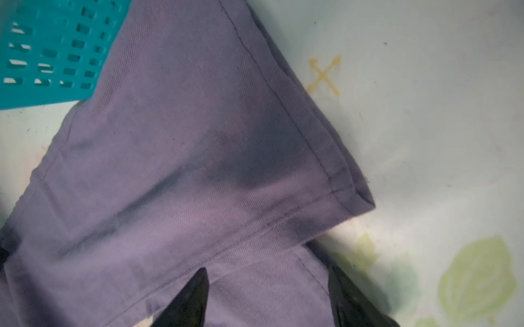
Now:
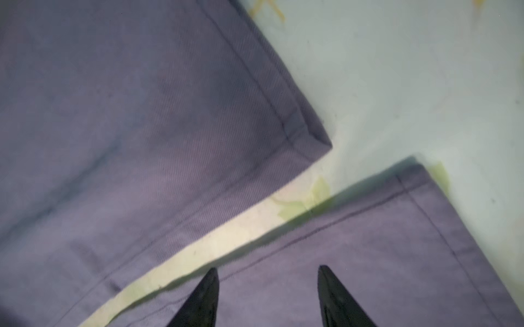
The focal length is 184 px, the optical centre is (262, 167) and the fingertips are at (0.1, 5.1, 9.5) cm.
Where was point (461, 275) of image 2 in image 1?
out of view
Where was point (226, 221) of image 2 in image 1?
[261, 260]
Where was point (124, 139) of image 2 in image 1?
[181, 178]
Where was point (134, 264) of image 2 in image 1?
[169, 289]
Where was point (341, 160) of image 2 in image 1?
[387, 220]
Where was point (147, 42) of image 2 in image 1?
[217, 106]
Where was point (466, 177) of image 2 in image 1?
out of view
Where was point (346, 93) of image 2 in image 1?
[394, 159]
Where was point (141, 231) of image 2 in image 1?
[182, 256]
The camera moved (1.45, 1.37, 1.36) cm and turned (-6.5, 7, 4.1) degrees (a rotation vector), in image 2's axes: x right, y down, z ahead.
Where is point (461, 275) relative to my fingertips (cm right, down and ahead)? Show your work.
Same point in image 1: out of view, so can't triangulate
Depth by eye ≈ 11.7 cm
Right of the camera ≈ 12.7 cm
Down from the camera ≈ 6.5 cm
From the fingertips = (right, down, depth) - fingertips = (12.7, 6.5, 11.7) - (0.1, 5.1, 9.5) = (12.6, 1.4, 2.2) cm
Would closing now pinch that exact spot? no
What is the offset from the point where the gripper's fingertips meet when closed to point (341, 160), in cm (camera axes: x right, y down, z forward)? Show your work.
Same point in image 1: (387, 220)
Lens distortion: small, but non-square pixels can throw off triangulation
Depth by eye ≈ 11.1 cm
Right of the camera = (x - centre x) * depth / focal length = (341 - 262) * 11.1 / 184 = 4.8 cm
Down from the camera = (y - centre y) * depth / focal length = (160 - 167) * 11.1 / 184 = -0.4 cm
From the fingertips = (right, down, depth) - fingertips = (4.8, -0.4, 11.1) - (0.1, 5.1, 9.5) = (4.7, -5.5, 1.6) cm
Would closing now pinch that exact spot? no
